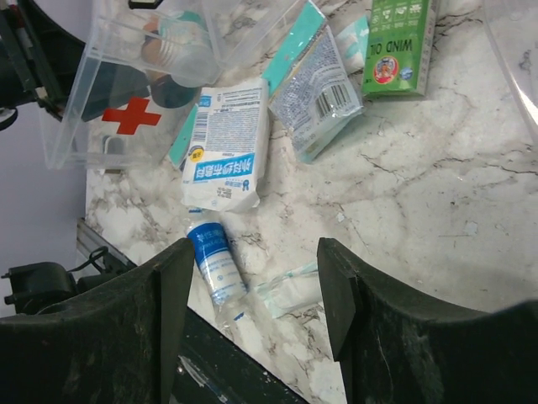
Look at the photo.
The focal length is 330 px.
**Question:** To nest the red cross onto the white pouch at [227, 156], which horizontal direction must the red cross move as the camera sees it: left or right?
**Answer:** Right

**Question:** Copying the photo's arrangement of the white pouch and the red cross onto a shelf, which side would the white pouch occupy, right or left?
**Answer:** Right

